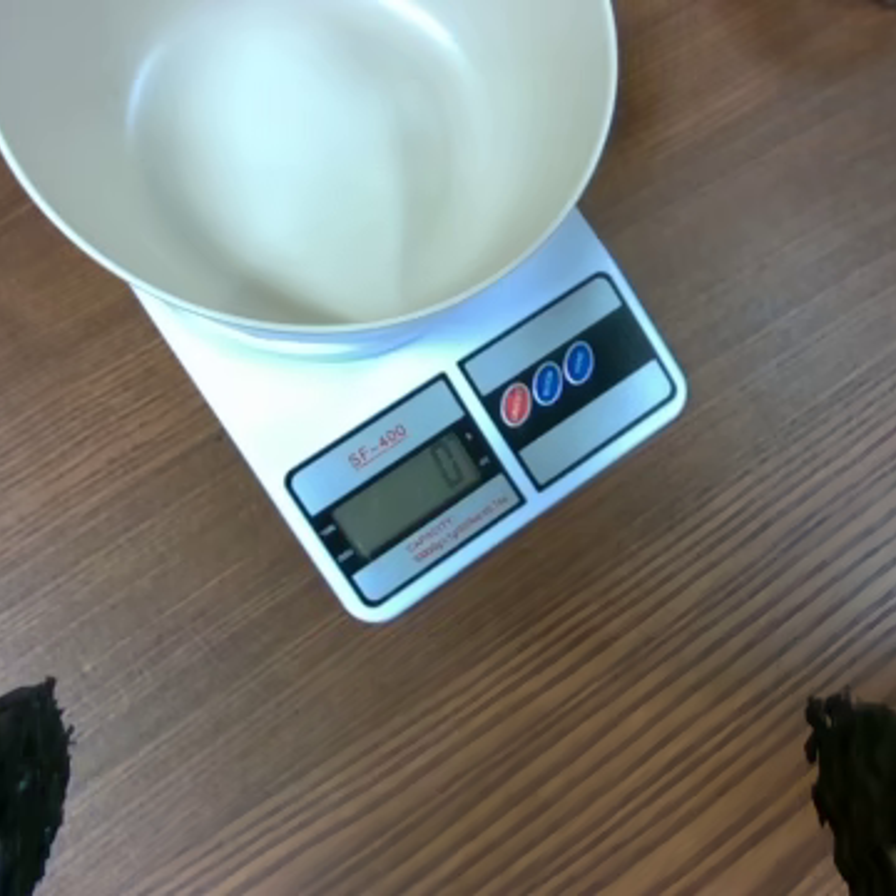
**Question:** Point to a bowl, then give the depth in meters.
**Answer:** (287, 150), 0.269m

